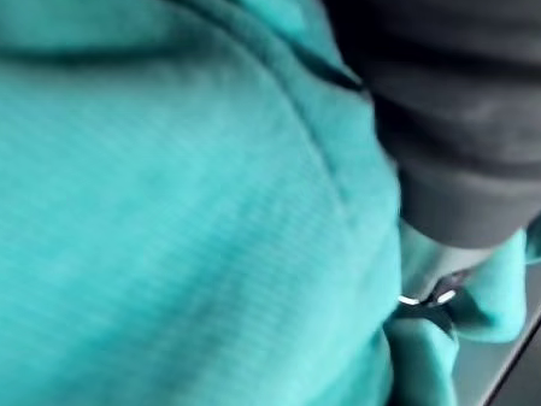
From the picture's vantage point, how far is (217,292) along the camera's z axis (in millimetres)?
46

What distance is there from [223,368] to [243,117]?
3.0 cm

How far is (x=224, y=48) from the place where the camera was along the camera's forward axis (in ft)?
0.146

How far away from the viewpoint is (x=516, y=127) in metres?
0.057

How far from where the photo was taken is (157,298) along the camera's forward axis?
44 mm

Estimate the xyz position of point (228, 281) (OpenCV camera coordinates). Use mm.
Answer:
(-5, 10, 46)

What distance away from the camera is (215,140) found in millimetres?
44

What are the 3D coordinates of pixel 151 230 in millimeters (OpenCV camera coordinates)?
(-13, 3, 43)

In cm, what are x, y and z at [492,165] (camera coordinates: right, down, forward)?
(4.2, -0.7, 6.5)

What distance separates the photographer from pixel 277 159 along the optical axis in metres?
0.048

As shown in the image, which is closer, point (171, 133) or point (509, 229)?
point (171, 133)

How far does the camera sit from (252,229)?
1.88 inches

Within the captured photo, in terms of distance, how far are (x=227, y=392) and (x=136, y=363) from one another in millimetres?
11

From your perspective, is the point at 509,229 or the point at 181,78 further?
the point at 509,229

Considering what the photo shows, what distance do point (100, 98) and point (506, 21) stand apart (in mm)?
56

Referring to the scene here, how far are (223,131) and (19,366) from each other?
0.032 metres

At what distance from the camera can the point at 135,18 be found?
0.043 meters

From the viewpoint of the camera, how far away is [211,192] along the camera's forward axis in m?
0.045

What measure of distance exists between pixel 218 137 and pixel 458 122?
4.4cm

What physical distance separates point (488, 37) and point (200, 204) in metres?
0.052

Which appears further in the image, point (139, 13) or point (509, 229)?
point (509, 229)
